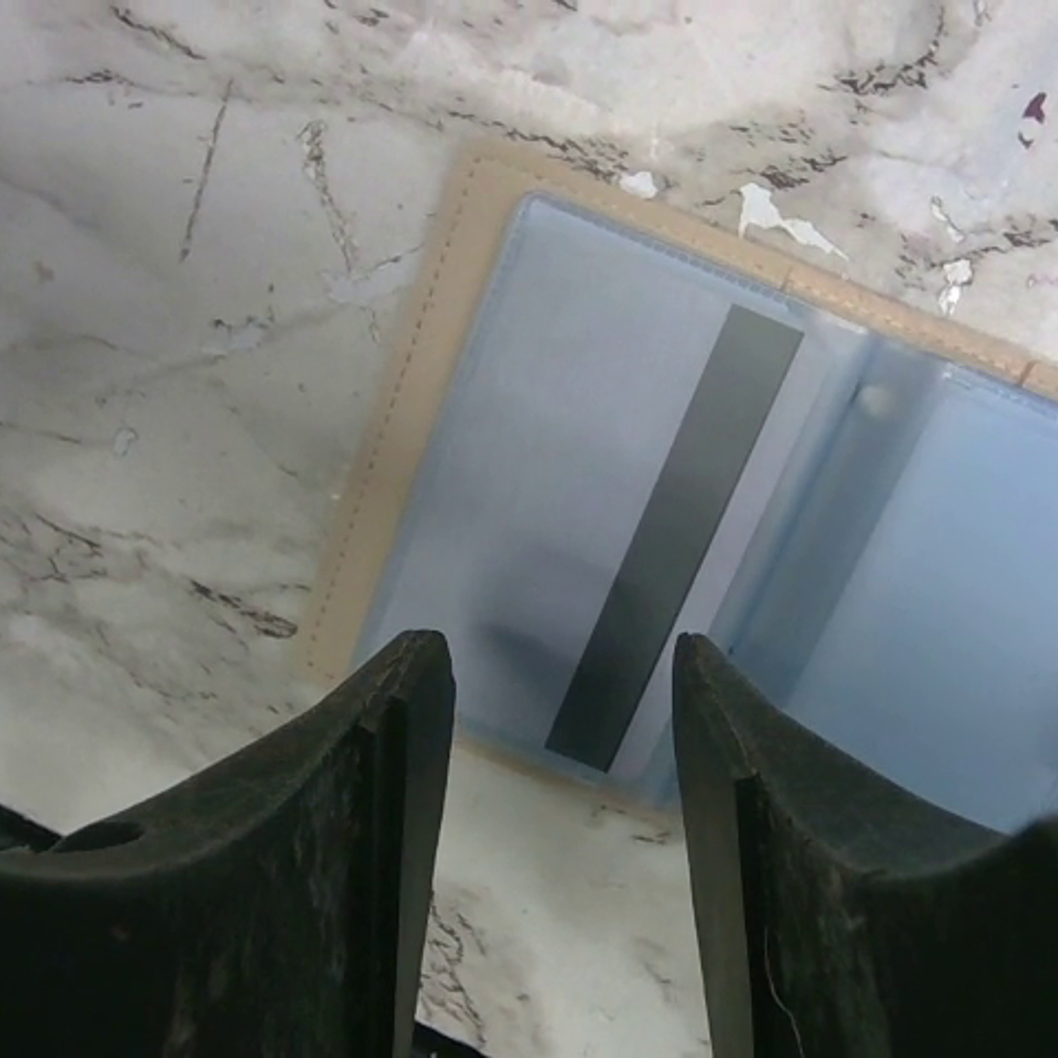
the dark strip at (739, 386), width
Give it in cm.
1.3 centimetres.
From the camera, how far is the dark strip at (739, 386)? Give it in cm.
16.0 centimetres.
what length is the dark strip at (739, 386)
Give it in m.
0.085 metres.
